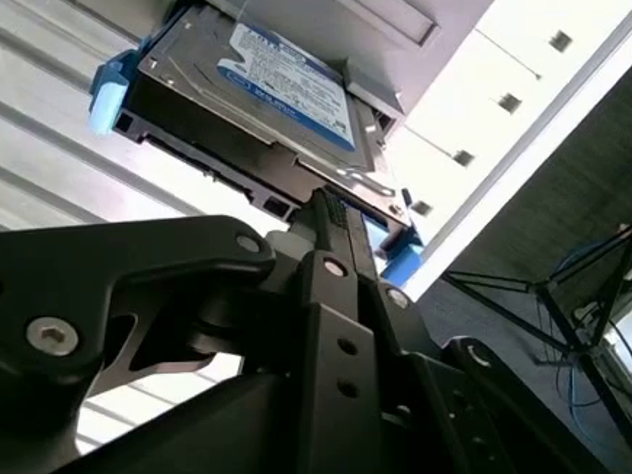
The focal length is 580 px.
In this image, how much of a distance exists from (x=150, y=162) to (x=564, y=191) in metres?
1.136

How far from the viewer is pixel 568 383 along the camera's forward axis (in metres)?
1.575

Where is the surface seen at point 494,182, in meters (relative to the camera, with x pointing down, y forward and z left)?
(-0.033, 0.359, -0.109)

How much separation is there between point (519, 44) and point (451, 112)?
1.94 inches

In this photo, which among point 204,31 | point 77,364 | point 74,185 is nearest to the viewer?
point 77,364

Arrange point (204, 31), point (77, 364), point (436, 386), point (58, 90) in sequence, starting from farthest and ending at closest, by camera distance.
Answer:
point (58, 90)
point (204, 31)
point (436, 386)
point (77, 364)

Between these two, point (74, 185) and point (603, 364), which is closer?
point (74, 185)

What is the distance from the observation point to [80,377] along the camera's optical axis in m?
0.069

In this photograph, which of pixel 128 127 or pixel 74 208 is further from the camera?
pixel 74 208

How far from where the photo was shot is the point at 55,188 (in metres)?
0.352

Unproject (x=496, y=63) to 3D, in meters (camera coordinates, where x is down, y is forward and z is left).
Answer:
(-0.095, 0.325, -0.099)

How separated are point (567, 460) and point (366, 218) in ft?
0.353

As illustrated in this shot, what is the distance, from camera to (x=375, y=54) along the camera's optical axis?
1.018 feet

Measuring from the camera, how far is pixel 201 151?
181 mm

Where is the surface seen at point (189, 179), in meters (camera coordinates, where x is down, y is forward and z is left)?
(-0.035, 0.353, 0.078)

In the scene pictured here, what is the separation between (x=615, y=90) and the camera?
117.5cm

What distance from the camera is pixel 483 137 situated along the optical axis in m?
0.346

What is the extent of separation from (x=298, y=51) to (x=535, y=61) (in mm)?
133

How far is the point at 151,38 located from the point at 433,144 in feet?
0.636

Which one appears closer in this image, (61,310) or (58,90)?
(61,310)

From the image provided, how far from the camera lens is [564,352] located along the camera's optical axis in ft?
3.524

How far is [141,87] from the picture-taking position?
169 millimetres

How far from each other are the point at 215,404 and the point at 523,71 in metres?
0.303
